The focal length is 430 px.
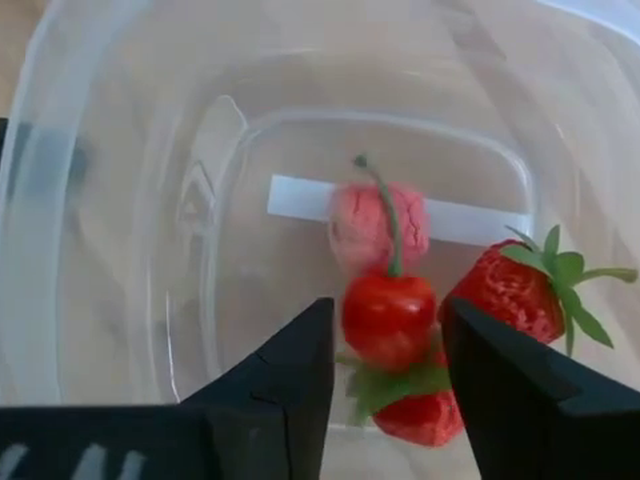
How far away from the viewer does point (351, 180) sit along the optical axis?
0.14 meters

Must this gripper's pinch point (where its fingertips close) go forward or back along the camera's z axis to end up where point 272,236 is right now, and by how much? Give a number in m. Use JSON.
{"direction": "forward", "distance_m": 0.033}

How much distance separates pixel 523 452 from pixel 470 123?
0.10m

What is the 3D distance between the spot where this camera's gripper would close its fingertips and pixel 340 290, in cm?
3.7

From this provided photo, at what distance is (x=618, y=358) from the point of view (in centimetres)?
14.3

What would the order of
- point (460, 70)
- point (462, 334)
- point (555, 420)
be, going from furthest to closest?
point (460, 70) > point (462, 334) > point (555, 420)

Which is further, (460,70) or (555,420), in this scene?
(460,70)

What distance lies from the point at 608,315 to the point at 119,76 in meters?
0.18

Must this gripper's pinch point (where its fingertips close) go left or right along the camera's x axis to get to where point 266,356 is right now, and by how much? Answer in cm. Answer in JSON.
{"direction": "left", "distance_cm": 2.8}

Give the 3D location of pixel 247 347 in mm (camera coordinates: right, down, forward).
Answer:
(-24, 35, 145)

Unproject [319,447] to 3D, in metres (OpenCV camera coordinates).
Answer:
(0.000, 0.041, 0.086)

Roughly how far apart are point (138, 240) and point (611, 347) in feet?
0.54

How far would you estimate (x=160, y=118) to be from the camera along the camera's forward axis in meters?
0.14

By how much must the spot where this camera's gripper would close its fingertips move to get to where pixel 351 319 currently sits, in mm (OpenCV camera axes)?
(-10, 2, 8)

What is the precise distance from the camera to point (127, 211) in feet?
0.46

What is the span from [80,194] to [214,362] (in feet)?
0.22

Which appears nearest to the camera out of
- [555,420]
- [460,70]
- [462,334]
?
[555,420]

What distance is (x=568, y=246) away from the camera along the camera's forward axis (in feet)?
0.46

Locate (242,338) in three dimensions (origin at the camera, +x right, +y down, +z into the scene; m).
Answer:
(-0.025, 0.032, 0.145)

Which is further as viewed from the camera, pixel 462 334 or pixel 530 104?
pixel 530 104

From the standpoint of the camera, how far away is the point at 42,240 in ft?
0.47

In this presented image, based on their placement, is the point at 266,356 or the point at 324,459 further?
the point at 324,459

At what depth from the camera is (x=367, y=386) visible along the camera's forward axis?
0.12 metres

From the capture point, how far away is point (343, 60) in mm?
135

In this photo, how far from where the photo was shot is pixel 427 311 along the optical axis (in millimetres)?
113

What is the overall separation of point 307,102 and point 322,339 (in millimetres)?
83

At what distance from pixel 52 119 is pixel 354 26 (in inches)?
3.83
